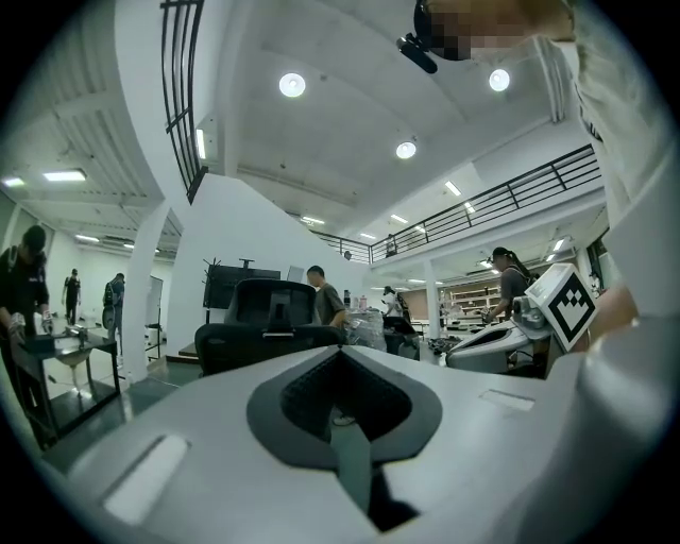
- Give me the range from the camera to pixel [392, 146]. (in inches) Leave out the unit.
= 175.6
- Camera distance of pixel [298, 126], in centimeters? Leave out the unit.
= 393.6
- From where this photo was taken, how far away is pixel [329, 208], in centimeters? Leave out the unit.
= 780.0
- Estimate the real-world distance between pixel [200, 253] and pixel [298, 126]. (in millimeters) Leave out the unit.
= 4589
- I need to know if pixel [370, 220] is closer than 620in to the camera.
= yes
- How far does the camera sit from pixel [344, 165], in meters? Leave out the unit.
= 5.428
